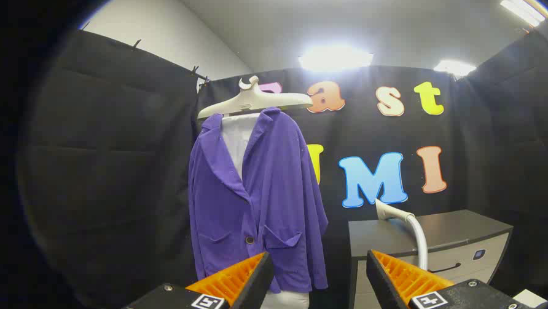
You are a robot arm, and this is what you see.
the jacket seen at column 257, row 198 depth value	19.4in.
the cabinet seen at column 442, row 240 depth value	12.8in.
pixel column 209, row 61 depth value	86.3in.
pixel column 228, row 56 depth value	104.5in.
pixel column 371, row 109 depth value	39.5in.
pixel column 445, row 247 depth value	11.7in.
